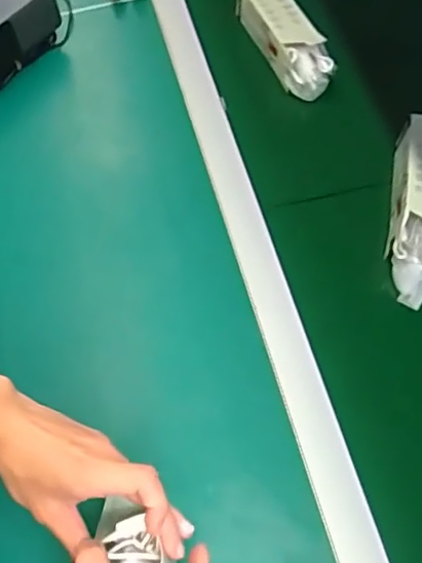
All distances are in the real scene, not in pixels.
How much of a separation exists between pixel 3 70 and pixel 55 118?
92mm

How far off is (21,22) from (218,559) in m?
0.626

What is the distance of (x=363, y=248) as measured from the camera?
0.638 m

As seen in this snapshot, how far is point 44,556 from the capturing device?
0.467 meters

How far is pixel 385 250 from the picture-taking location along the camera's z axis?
627 millimetres

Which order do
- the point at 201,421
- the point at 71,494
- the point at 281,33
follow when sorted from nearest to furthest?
the point at 71,494, the point at 201,421, the point at 281,33

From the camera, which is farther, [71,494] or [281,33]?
[281,33]

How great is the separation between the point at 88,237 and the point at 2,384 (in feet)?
0.927

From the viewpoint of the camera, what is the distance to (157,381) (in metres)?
0.590

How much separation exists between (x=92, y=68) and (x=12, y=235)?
263 millimetres

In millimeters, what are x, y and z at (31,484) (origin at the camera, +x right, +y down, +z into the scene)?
(-118, 132, 372)

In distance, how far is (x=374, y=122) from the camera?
70.8 cm

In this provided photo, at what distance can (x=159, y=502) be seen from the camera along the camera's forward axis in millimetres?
364

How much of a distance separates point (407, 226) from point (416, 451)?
0.253m

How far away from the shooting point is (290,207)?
2.192 feet

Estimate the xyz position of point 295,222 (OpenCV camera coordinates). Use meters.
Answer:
(0.093, -0.068, 0.667)

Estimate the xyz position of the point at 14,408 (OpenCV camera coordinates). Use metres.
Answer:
(-0.134, 0.086, 0.386)

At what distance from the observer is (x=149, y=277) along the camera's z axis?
0.637 m

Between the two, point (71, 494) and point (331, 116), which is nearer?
point (71, 494)

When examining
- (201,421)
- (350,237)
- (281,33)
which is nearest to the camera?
(201,421)

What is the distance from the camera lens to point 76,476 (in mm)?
369

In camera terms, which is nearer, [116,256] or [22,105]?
[116,256]

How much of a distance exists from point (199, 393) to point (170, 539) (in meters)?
0.204
